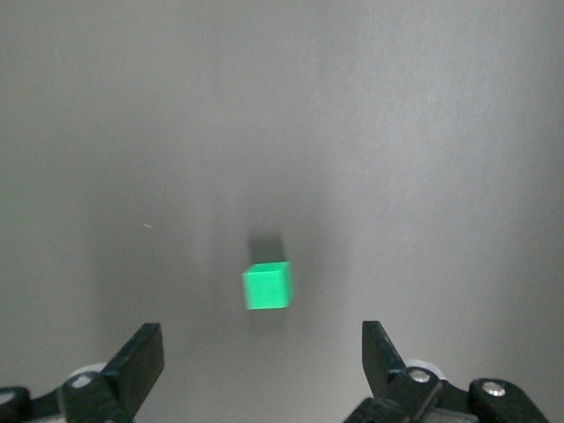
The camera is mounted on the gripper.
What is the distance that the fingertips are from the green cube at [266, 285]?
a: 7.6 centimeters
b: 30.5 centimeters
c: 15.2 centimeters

c

